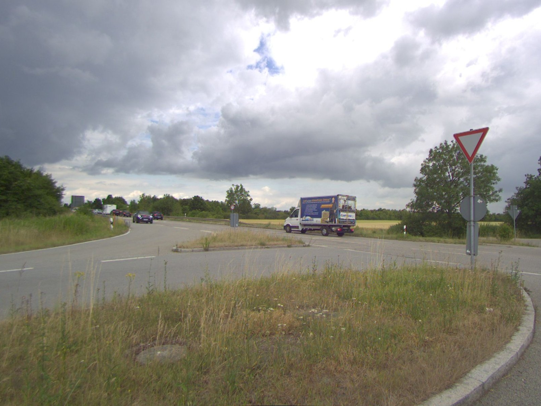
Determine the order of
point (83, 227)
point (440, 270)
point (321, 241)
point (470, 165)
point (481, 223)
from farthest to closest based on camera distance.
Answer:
point (481, 223)
point (470, 165)
point (83, 227)
point (321, 241)
point (440, 270)

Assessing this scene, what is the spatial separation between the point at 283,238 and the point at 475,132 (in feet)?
29.1

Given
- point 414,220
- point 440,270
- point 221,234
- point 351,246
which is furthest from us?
point 414,220

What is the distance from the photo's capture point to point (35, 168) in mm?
44062

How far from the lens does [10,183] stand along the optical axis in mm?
30380

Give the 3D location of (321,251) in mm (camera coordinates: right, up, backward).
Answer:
(1841, -1670, -11813)

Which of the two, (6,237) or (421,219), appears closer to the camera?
(6,237)

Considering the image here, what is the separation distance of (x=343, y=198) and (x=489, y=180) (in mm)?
15418

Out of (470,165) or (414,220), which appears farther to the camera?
(414,220)

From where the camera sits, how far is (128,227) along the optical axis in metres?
25.7

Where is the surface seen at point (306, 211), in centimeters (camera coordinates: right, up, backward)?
(304, -72, -2766)

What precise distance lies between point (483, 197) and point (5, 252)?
3121cm

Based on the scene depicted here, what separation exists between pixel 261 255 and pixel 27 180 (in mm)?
30297

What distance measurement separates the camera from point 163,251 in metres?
11.4

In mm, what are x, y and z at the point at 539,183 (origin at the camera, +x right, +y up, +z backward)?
(29701, 2059, -35666)

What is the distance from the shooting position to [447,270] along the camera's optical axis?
23.2ft

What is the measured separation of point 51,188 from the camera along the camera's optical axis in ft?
119

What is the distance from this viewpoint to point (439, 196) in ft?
91.6

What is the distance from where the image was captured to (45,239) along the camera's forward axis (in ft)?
54.0

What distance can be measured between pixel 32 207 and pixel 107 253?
27.0m

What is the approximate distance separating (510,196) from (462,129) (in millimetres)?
40461

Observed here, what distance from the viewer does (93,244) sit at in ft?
45.9
